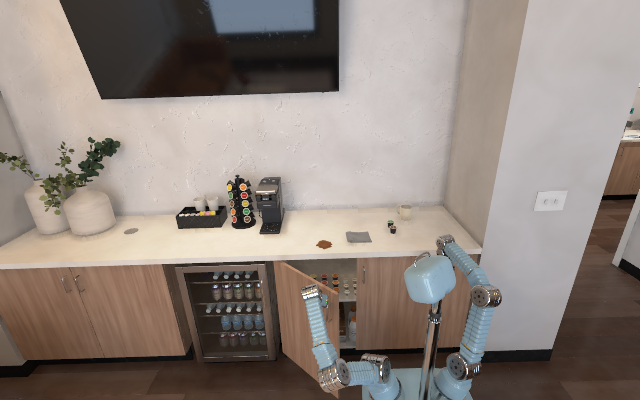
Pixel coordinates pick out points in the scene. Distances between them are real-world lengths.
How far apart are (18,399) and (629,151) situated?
6.825m

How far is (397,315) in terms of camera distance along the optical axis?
2.045m

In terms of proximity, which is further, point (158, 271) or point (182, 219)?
point (182, 219)

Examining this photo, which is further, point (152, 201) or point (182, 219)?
point (152, 201)

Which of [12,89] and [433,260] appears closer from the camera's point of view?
[433,260]

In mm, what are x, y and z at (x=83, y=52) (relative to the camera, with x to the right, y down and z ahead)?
(-1377, -859, 1842)

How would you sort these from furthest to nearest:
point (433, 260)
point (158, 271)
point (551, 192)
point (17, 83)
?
point (17, 83)
point (158, 271)
point (551, 192)
point (433, 260)

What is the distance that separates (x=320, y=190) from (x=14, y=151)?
210.7 cm

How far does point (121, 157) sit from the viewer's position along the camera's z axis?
224.5cm

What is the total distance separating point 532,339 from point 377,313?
106.4cm

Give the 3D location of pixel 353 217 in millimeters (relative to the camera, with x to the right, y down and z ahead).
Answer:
(240, 125, 2267)

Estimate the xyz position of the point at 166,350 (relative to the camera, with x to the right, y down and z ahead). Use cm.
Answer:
(-104.0, 101.9, 214.2)

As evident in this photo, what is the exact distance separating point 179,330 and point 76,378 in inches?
32.73

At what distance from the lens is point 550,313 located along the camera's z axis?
202.2 centimetres

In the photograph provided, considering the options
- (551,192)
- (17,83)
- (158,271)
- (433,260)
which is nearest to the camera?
(433,260)

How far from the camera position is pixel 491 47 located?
1671 mm

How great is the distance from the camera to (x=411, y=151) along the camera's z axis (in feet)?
7.370

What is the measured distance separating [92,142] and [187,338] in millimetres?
1469

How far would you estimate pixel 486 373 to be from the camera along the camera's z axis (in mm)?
2101

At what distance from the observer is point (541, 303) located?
199.1 centimetres

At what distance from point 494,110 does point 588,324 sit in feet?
6.642

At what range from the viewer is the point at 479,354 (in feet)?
4.544

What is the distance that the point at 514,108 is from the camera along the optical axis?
1.538 m
